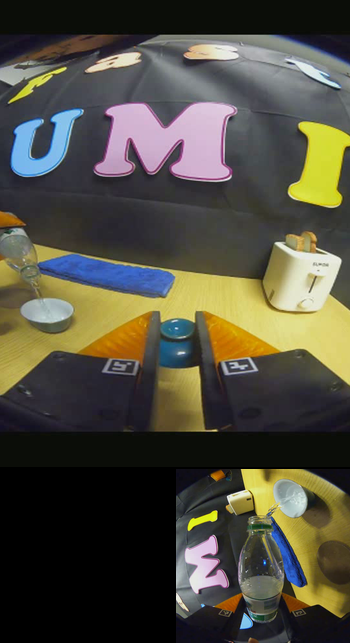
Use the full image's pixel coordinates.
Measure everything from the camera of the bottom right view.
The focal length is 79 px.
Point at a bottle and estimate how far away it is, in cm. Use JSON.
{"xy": [261, 565], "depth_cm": 8.1}
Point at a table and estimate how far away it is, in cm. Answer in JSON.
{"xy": [322, 524], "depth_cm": 8.8}
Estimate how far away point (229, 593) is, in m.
0.364
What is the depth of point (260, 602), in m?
0.086
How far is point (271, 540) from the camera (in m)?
0.088
